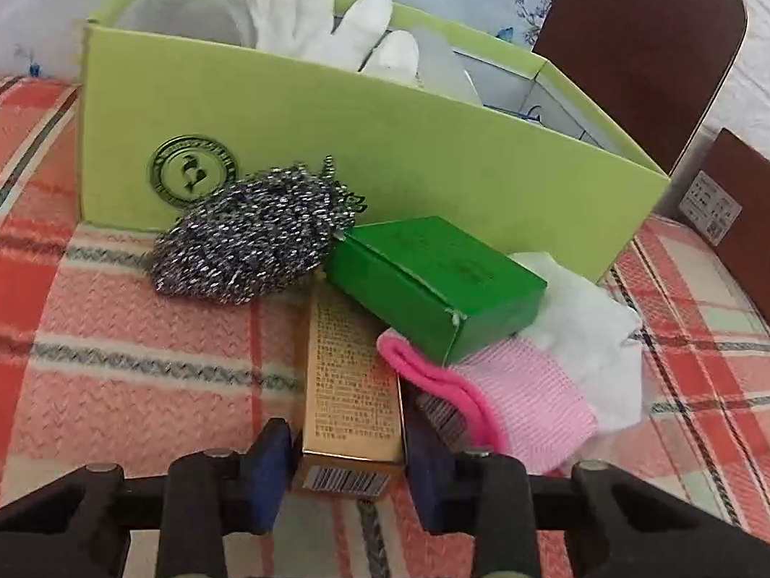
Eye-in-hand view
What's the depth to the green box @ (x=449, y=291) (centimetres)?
Roughly 16.7cm

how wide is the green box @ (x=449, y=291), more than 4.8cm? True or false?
True

